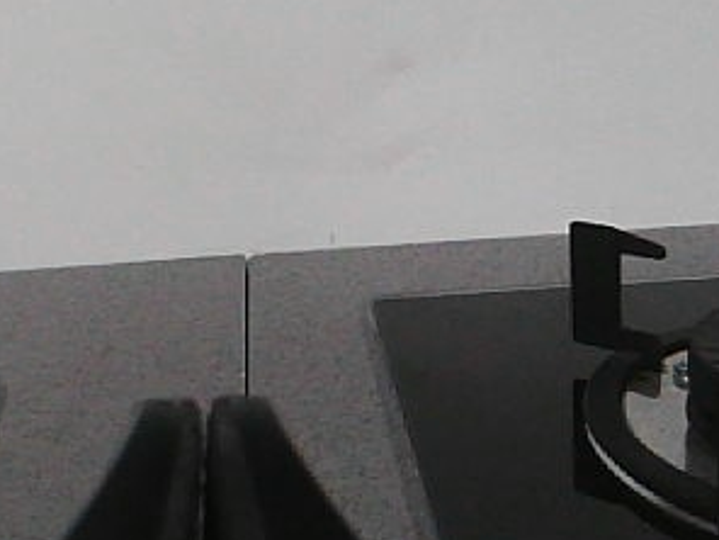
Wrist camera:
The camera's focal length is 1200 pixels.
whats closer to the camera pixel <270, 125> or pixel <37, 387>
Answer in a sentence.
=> Looking at pixel <270, 125> and pixel <37, 387>, what sits nearer the lens is pixel <37, 387>.
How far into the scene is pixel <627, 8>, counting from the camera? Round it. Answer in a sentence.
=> From the lens, pixel <627, 8> is about 68 centimeters away.
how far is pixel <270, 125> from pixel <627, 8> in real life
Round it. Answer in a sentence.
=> A string stretched from pixel <627, 8> to pixel <270, 125> would measure 20 centimeters.
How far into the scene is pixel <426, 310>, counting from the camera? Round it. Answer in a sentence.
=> The distance from the camera to pixel <426, 310> comes out to 59 centimeters.
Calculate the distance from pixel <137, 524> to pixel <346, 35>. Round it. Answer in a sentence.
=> In the real scene, pixel <137, 524> and pixel <346, 35> are separated by 59 centimeters, point to point.
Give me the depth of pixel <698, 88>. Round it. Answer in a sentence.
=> In this image, the depth of pixel <698, 88> is roughly 70 centimeters.
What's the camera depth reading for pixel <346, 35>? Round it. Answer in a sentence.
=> Seen from the camera, pixel <346, 35> lies at a depth of 66 centimeters.
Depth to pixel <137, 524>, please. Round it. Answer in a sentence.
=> The camera sees pixel <137, 524> at a depth of 9 centimeters.
